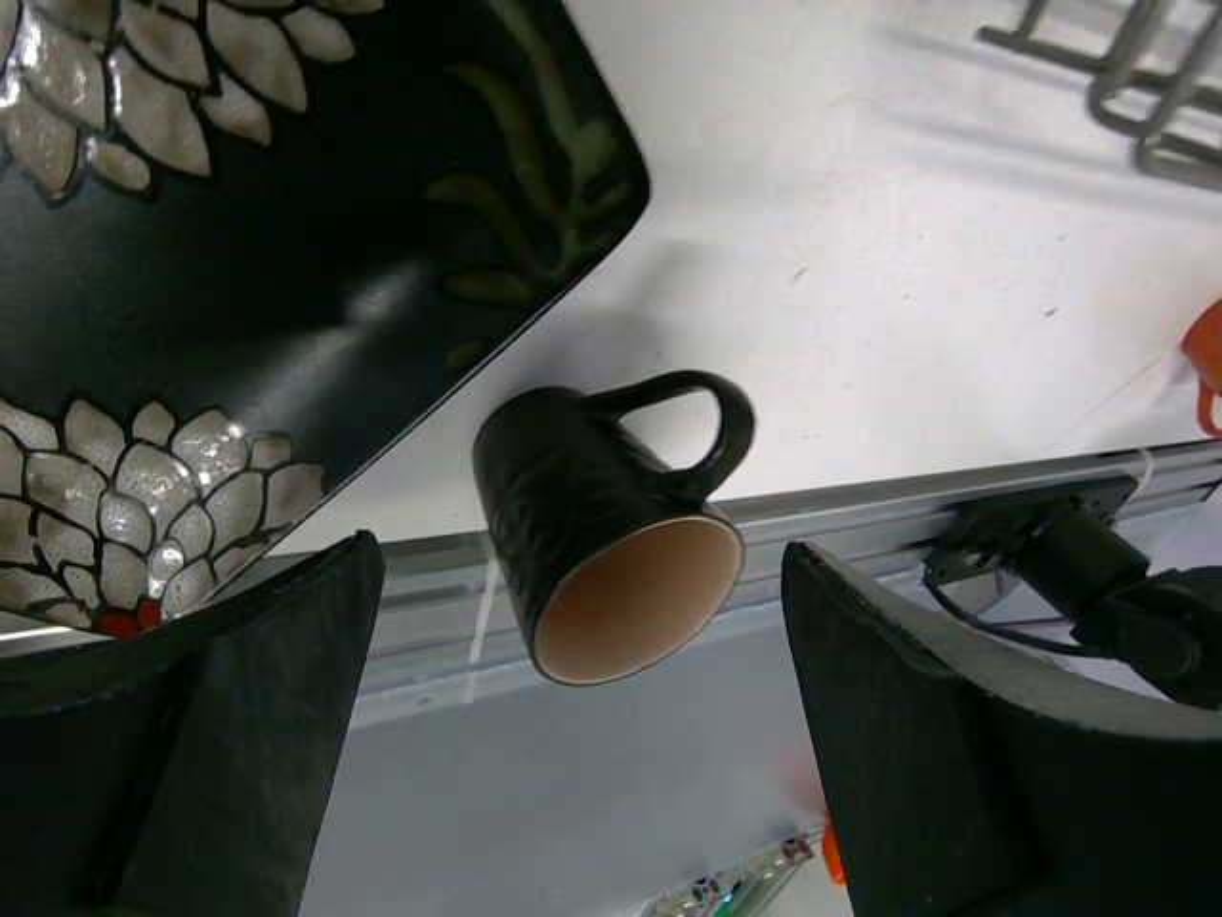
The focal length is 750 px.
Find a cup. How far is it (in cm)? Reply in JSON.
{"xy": [625, 530], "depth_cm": 19.1}
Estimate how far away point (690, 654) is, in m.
0.415
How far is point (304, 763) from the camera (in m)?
0.114
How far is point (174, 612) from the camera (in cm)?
20.6
